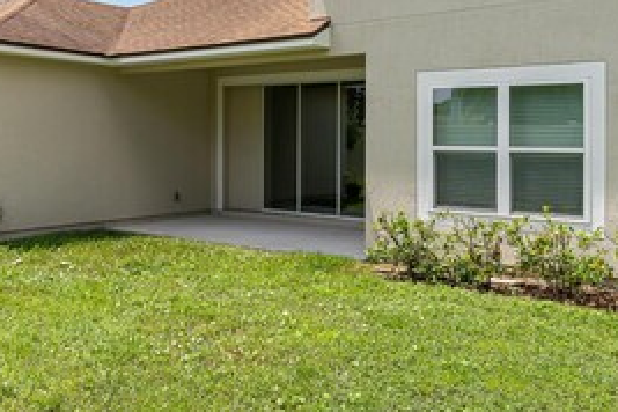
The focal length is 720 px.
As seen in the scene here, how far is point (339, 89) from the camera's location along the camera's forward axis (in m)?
12.9

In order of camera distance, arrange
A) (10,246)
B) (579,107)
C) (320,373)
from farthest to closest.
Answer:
1. (10,246)
2. (579,107)
3. (320,373)

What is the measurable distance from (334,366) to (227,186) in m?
9.60

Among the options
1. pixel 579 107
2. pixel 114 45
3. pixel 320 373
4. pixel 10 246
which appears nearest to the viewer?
pixel 320 373

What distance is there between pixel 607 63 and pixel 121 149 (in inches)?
327

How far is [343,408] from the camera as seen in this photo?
4.47m

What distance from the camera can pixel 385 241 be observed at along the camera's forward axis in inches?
351

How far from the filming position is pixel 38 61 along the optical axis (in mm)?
11173

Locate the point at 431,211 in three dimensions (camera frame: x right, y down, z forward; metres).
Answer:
(1.44, 0.04, 8.65)

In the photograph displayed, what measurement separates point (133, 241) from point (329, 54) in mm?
4071

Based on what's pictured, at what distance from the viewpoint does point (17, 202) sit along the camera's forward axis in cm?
1111

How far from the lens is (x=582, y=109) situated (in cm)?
757

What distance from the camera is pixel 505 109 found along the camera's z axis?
26.3 feet

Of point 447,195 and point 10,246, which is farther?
point 10,246

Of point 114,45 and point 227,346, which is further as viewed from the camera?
point 114,45

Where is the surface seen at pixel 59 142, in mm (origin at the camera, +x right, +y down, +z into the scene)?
(-4126, -1070, 11617)

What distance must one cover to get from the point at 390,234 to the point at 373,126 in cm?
140

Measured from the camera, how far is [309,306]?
272 inches

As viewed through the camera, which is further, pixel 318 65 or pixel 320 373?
pixel 318 65

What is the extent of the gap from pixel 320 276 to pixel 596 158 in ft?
10.5

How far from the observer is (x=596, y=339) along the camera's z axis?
19.6 feet

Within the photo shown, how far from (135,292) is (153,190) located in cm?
614

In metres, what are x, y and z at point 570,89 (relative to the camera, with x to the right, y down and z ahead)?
(2.76, -1.26, 7.62)
